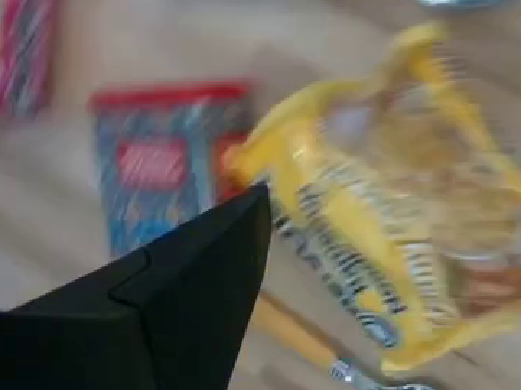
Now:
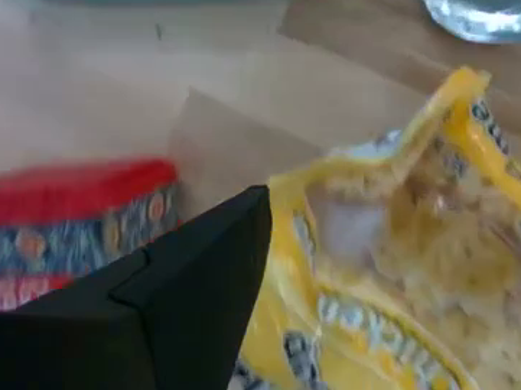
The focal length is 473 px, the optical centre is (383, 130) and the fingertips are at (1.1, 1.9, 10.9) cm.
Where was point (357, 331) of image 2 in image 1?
[344, 188]
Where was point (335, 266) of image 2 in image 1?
[335, 147]
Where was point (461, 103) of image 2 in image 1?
[418, 45]
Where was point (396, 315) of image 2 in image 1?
[371, 179]
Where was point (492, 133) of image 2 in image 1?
[441, 66]
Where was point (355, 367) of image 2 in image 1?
[341, 210]
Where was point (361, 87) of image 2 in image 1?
[370, 38]
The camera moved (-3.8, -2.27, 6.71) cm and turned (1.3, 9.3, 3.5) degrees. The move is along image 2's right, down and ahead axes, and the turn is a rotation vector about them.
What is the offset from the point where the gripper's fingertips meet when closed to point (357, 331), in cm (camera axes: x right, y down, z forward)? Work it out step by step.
In image 1: (344, 188)
Lens distortion: small
With the camera's turn undone = (344, 188) rotated by (-1.3, -9.3, -3.5) degrees = (269, 205)
Parallax in y = 205 - 331 = -126 px
Pixels from centre = 205 - 130 = 75 px
Depth = (focal length · move down - pixels from centre · move ahead) / parallax = (473 · (-2.27) - 75 · 6.71) / (-126) = (-1073.71 - 503.25) / (-126) = -1576.96 / (-126) = 12.5 cm
Right of the camera = (x - centre x) · depth / focal length = (357 - 383) · 12.5 / 473 = -0.7 cm
Down from the camera = (y - centre y) · depth / focal length = (331 - 130) · 12.5 / 473 = 5.3 cm
Offset = (right, down, depth) - fingertips = (-0.7, 5.3, 12.5) - (1.1, 1.9, 10.9) = (-1.8, 3.4, 1.6) cm
Between the fingers? no
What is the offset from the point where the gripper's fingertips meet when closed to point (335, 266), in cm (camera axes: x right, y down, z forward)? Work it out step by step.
In image 1: (335, 147)
Lens distortion: small
With the camera's turn undone = (335, 147) rotated by (-1.3, -9.3, -3.5) degrees = (257, 164)
Parallax in y = 164 - 266 = -102 px
Pixels from centre = 164 - 130 = 34 px
Depth = (focal length · move down - pixels from centre · move ahead) / parallax = (473 · (-2.27) - 34 · 6.71) / (-102) = (-1073.71 - 228.14) / (-102) = -1301.85 / (-102) = 12.8 cm
Right of the camera = (x - centre x) · depth / focal length = (335 - 383) · 12.8 / 473 = -1.3 cm
Down from the camera = (y - centre y) · depth / focal length = (266 - 130) · 12.8 / 473 = 3.7 cm
Offset = (right, down, depth) - fingertips = (-1.3, 3.7, 12.8) - (1.1, 1.9, 10.9) = (-2.4, 1.8, 1.9) cm
Between the fingers? no
